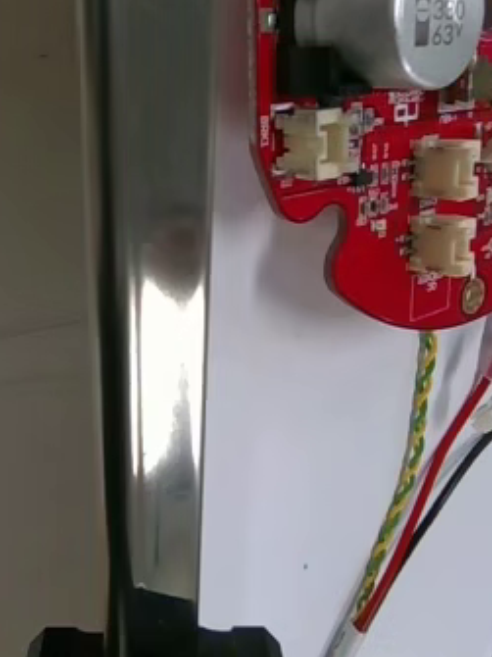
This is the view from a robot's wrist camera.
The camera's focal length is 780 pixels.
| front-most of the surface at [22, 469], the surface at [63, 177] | surface at [63, 177] |
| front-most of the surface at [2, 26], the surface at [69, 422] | surface at [2, 26] |
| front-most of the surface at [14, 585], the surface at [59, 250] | surface at [59, 250] |
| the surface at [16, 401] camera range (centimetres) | 13 |
